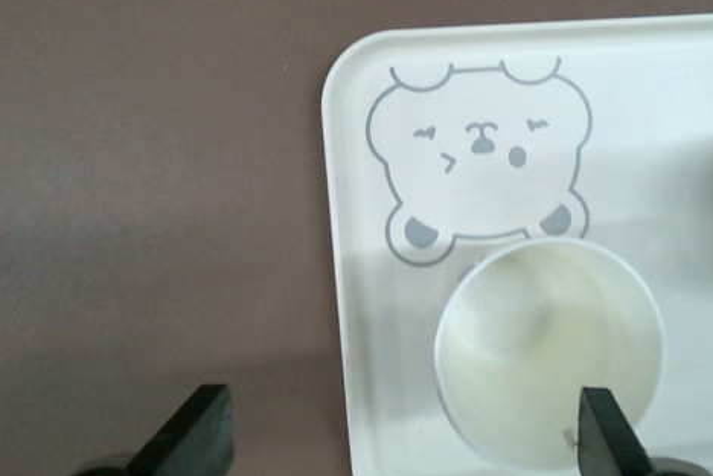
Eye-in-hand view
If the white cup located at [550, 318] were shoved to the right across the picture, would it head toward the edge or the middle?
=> the edge
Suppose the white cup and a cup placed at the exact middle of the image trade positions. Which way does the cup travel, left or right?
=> right
